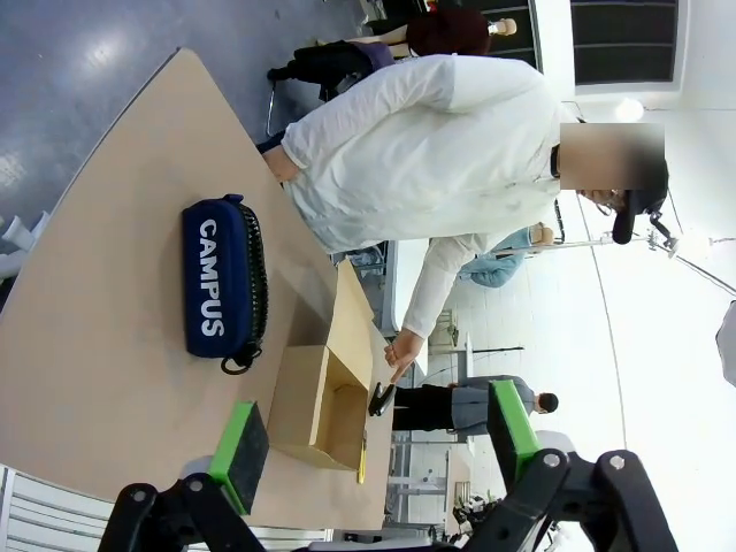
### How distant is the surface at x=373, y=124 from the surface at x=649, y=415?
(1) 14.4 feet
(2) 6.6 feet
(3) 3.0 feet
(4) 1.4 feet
(1) 14.4 feet

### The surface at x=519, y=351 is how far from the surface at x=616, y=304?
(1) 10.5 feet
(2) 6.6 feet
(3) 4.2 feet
(3) 4.2 feet

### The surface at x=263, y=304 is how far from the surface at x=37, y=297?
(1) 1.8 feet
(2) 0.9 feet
(2) 0.9 feet

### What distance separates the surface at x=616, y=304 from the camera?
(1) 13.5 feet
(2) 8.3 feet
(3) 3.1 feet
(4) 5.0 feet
(1) 13.5 feet

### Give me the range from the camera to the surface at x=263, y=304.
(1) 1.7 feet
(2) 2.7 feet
(1) 1.7 feet

